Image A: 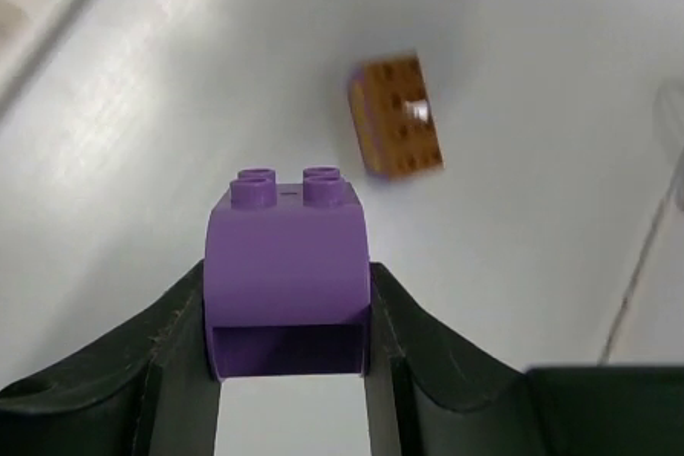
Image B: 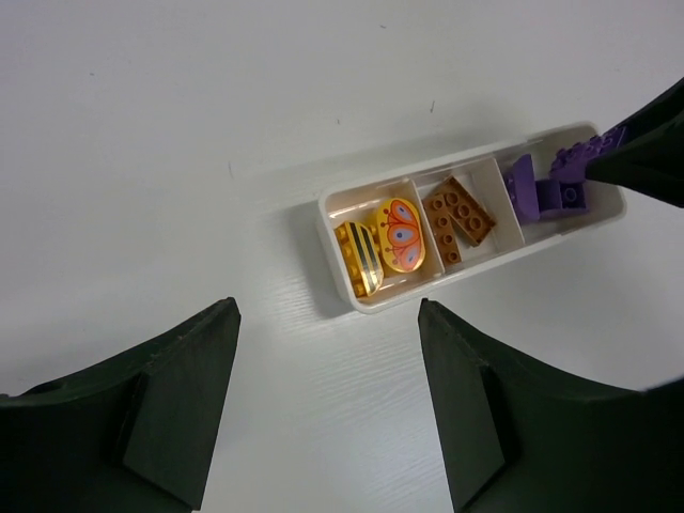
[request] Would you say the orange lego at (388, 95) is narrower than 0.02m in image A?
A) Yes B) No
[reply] B
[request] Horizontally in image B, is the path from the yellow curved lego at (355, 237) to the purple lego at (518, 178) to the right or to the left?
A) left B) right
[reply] B
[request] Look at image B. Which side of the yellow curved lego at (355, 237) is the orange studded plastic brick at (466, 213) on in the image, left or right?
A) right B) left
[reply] A
